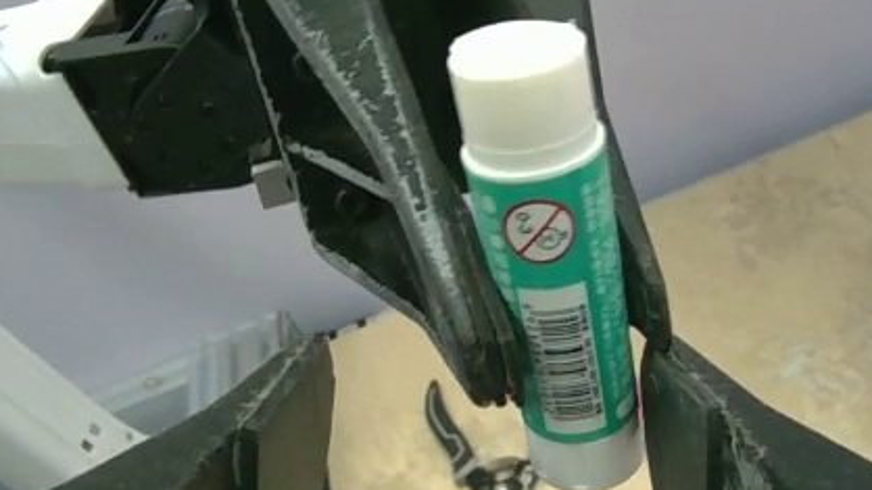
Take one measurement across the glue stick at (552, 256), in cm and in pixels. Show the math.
True span ≈ 1.8 cm
Opposite edges: (489, 265), (619, 247)
Span in pixels = √((619 - 489)² + (265 - 247)²) = 131 px
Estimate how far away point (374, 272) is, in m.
0.179
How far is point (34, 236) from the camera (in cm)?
75.0
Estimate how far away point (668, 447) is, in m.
0.132
